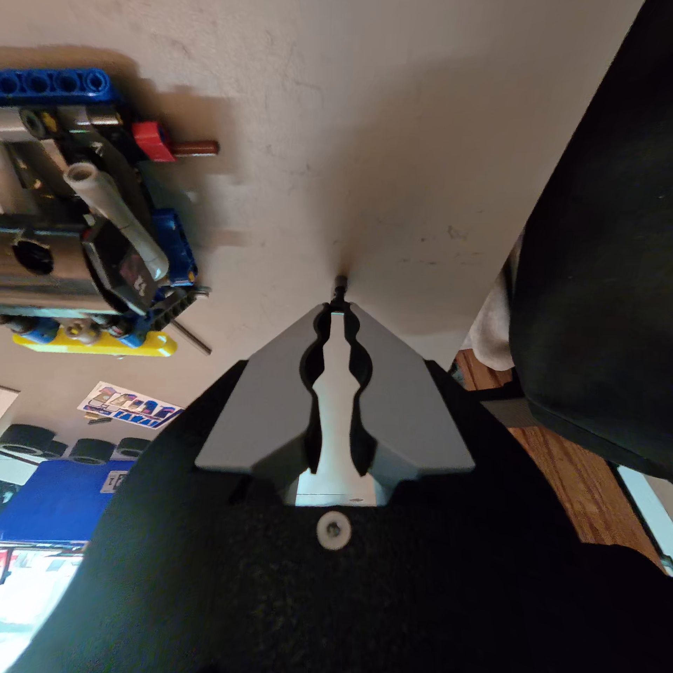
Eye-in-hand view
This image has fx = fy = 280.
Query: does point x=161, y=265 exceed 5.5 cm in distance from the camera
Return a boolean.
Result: true
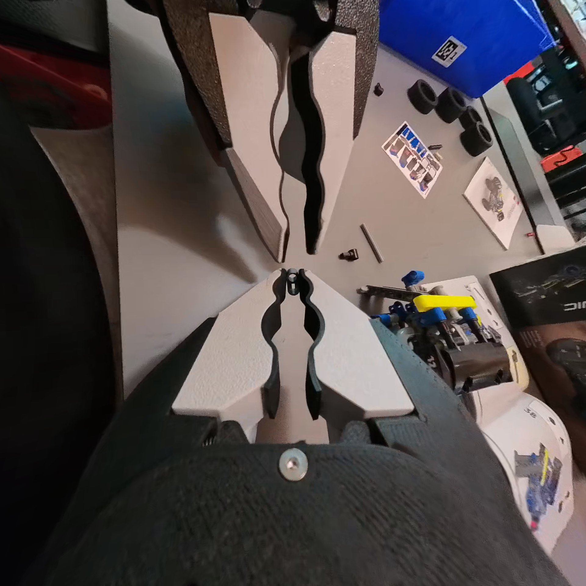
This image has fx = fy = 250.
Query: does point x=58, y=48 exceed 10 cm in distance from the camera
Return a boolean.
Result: true
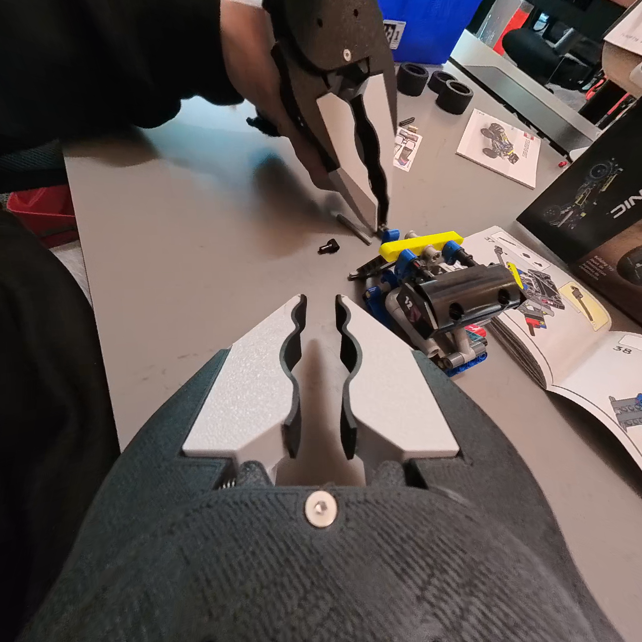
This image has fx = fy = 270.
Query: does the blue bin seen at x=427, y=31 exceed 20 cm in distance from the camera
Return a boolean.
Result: true
